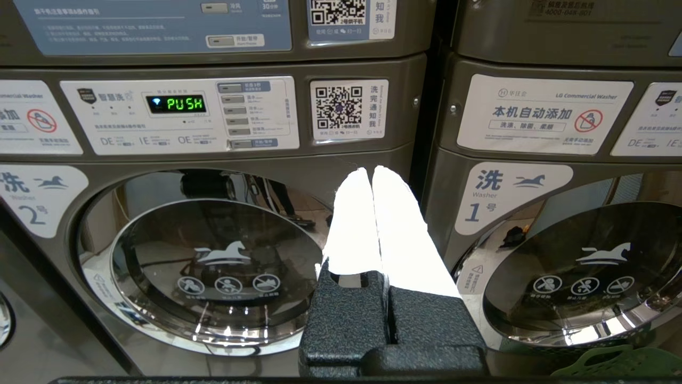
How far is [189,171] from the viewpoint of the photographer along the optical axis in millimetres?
519

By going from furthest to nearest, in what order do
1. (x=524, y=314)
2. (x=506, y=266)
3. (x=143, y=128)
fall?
(x=524, y=314) > (x=506, y=266) > (x=143, y=128)

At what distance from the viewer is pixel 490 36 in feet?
1.321

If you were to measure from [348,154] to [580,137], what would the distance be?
32.0cm

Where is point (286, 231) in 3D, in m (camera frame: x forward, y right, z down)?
(0.623, -0.101, 0.071)

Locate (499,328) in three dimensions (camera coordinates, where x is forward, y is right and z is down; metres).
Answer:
(0.776, 0.352, 0.309)

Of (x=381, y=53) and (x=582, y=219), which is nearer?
(x=381, y=53)

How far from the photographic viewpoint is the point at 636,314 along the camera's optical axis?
768 mm

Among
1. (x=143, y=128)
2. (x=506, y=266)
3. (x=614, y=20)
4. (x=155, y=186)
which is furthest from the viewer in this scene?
(x=506, y=266)

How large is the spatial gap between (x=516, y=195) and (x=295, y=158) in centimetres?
34.2

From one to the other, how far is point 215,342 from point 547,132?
77.9 centimetres

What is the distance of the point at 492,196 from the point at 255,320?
1.863ft

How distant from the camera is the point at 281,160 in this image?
19.95 inches

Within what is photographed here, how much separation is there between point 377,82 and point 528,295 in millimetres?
563

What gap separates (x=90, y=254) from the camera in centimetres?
62.2

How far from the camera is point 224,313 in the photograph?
75.7cm

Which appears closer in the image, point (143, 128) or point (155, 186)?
point (143, 128)

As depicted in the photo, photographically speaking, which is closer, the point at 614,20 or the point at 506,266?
the point at 614,20

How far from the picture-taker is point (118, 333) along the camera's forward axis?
789mm

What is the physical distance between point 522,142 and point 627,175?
0.614 ft

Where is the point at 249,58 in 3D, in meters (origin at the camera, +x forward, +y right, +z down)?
(0.411, -0.110, -0.156)

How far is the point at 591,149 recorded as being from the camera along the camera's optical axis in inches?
18.99

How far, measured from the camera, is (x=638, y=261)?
0.677 meters
